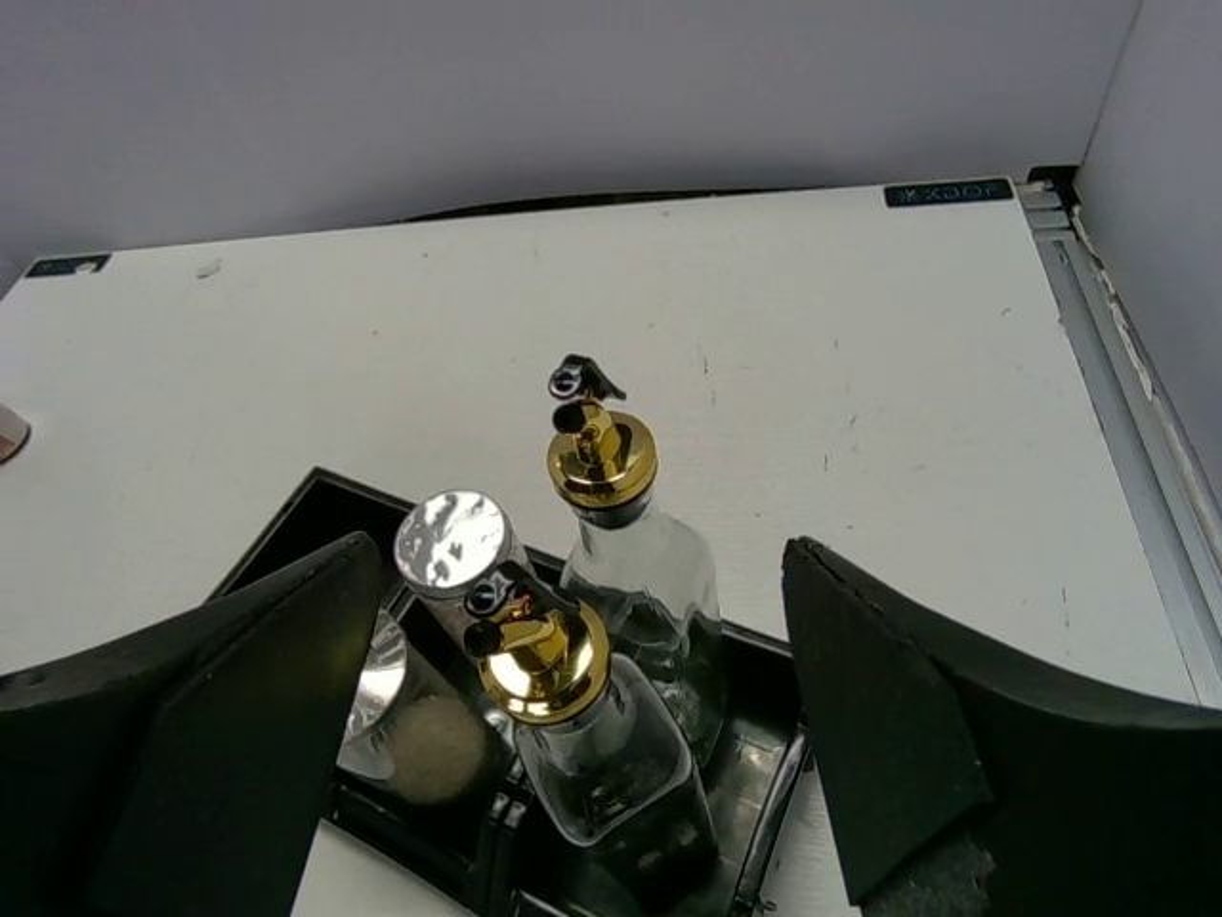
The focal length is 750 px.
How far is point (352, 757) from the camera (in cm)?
32.9
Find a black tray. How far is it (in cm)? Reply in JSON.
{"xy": [482, 849], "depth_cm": 36.4}
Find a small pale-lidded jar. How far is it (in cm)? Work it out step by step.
Pixel: (455, 535)
Edge pixels: (418, 597), (503, 512)
Size in the image = √((503 - 418)² + (597 - 512)²) = 120 px
Actual size ≈ 5.7 cm
Depth = focal length · actual size / size in the image = 750 · 5.7 / 120 = 35.6 cm
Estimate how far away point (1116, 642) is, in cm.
42.8
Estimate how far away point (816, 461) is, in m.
0.538
